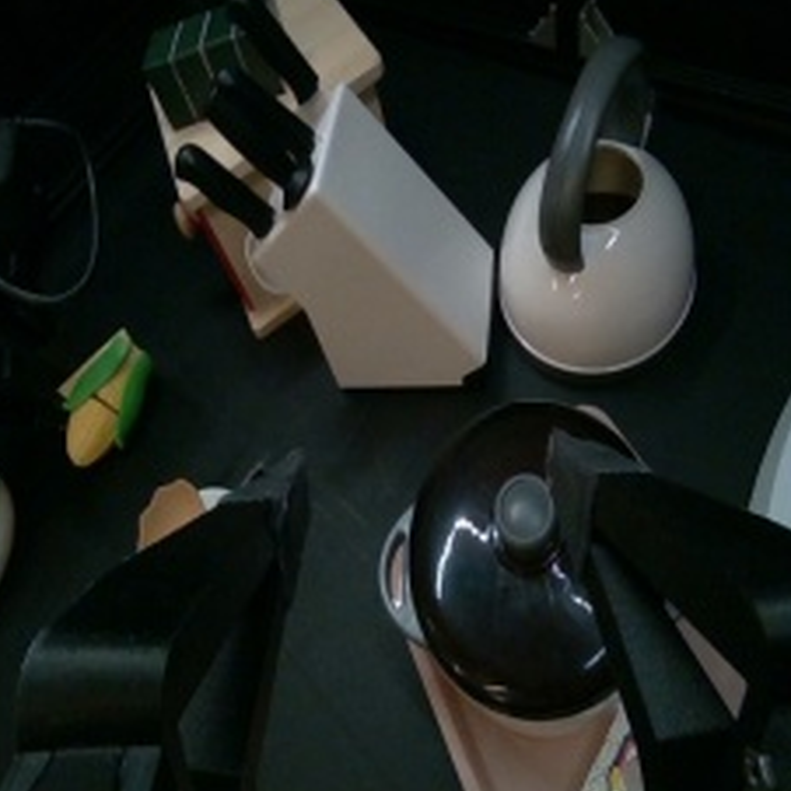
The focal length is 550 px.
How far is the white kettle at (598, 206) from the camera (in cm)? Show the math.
True size: about 9.7 cm
Endpoints: (512, 206), (684, 206)
Size in the image = 684 - 512 = 172 px
Depth = focal length * true size / size in the image = 550 * 9.7 / 172 = 31.0 cm
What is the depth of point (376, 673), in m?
0.298
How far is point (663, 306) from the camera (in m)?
0.310
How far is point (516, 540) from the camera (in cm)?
22.6
